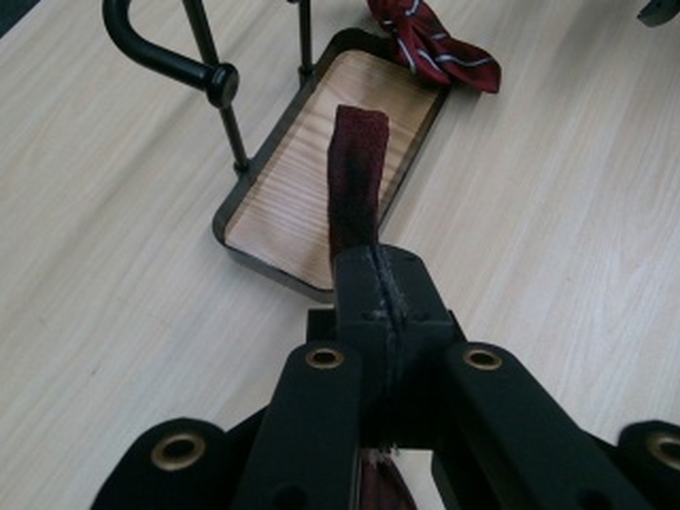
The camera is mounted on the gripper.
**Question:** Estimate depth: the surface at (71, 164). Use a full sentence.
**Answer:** The distance between the lens and the surface at (71, 164) is 346 millimeters.

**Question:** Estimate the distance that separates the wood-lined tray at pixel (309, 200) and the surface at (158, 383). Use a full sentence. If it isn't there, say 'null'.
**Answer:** The real-world distance between the wood-lined tray at pixel (309, 200) and the surface at (158, 383) is approximately 154 millimeters.

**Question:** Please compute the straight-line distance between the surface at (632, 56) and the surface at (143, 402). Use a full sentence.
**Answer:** The actual distance between the surface at (632, 56) and the surface at (143, 402) is close to 451 millimeters.

